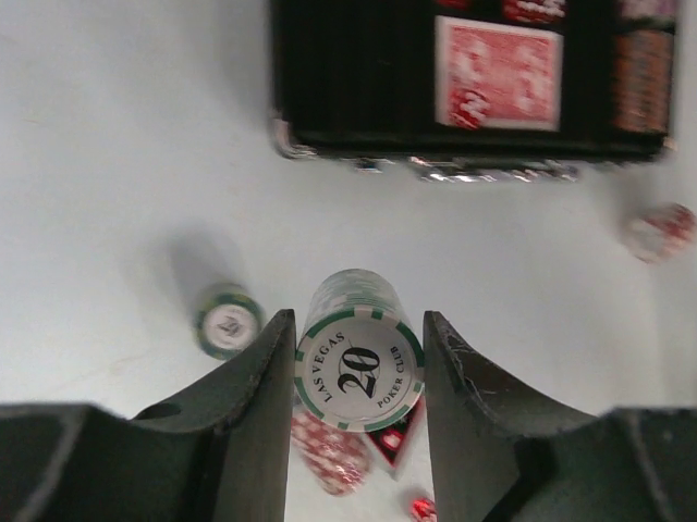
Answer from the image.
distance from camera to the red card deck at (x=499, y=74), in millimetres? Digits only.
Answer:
299
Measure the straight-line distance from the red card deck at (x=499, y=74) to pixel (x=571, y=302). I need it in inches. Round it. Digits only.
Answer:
8
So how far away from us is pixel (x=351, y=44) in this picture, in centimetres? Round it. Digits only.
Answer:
27
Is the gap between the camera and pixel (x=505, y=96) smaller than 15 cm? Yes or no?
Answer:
no
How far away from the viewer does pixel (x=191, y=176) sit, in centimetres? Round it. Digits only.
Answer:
28
